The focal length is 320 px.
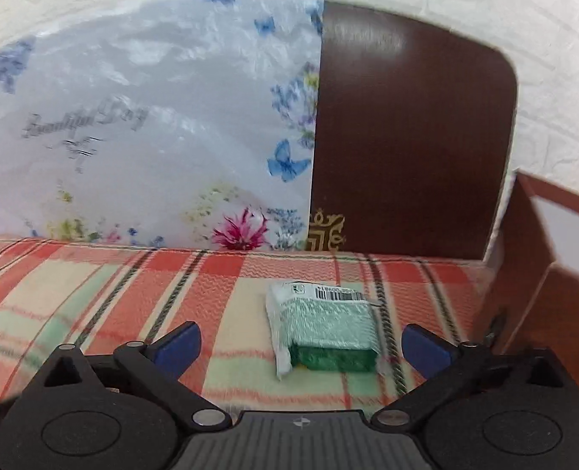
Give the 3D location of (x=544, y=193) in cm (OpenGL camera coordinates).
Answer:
(17.1, 3.0, -15.8)

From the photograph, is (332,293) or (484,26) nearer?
(332,293)

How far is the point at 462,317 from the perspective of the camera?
0.198 metres

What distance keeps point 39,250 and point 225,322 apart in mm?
226

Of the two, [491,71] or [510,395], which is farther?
[491,71]

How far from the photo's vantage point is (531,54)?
8.95 inches

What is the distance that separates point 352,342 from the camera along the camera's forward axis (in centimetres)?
15.4

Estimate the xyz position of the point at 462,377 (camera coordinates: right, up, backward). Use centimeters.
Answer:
(4.4, -3.6, -6.5)

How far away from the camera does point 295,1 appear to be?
0.692 ft

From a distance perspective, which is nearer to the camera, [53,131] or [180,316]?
[180,316]

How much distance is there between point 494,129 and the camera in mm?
247

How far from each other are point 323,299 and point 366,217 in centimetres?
13.0

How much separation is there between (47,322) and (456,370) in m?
0.230

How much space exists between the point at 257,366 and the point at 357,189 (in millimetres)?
179

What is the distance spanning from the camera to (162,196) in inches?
10.75

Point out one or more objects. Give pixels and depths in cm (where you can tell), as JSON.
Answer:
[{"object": "flowery sheet", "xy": [139, 134], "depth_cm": 25.0}, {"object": "brown box", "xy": [563, 291]}]

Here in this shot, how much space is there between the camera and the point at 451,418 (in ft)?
0.160

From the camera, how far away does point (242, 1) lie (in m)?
0.210
